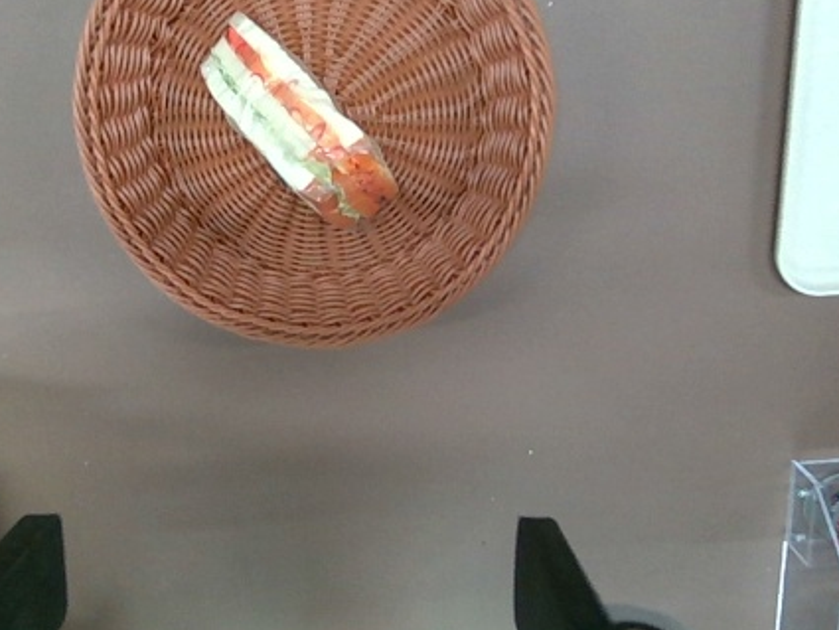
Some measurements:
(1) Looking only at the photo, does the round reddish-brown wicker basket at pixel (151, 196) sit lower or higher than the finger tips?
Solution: higher
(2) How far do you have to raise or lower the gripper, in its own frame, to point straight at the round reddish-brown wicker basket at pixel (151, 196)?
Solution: 51 mm up
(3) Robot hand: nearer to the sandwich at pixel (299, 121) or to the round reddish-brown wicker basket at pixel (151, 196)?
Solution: sandwich
